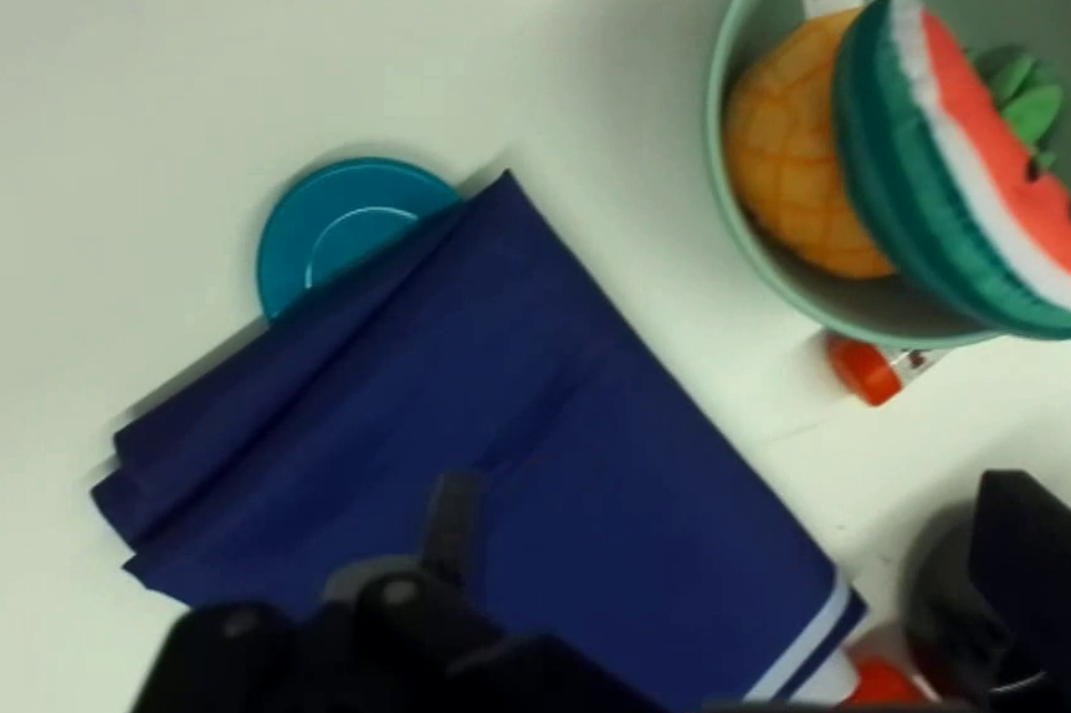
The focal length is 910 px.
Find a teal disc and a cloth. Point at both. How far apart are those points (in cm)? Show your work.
Teal disc: at (343, 230), depth ~ 38.3 cm
Cloth: at (544, 432), depth ~ 39.4 cm
Offset in the image plane ~ 12.0 cm
Depth offset = 39.4 - 38.3 = 1.1 cm
Distance = sqrt(offset in the image plane**2 + depth offset**2) = sqrt(12.0**2 + 1.1**2) = 12.1 cm
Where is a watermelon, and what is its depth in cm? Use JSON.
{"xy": [979, 185], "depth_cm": 27.7}
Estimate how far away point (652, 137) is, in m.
0.40
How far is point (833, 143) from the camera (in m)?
0.31
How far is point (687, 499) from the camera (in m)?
0.41
